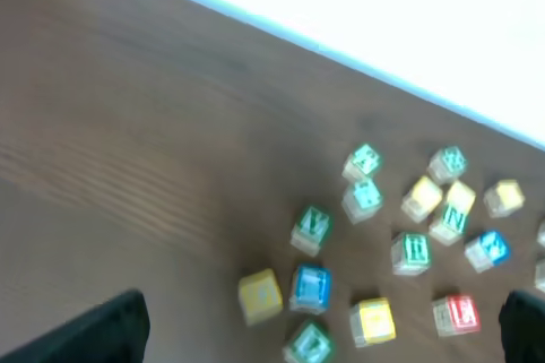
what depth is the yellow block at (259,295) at Around 317 millimeters
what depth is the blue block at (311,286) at Around 331 millimeters
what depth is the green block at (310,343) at Around 308 millimeters
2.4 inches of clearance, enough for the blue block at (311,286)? Yes
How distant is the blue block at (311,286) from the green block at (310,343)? Around 47 millimeters
